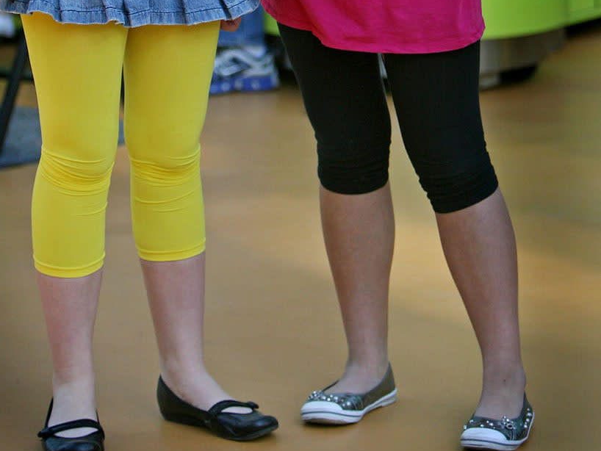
Q: will need to grip the yellow legging seen at column 95, row 130, how wide is it
A: 23 cm
Q: Can the hand, opened 10 cm, get around the silver ballet flat seen at column 347, row 403? True or false?
A: True
Q: Let me know the depth of the yellow legging seen at column 95, row 130.
A: 223 cm
Q: What's the distance between the silver ballet flat seen at column 347, row 403 and the yellow legging seen at column 95, row 130?
A: 59 cm
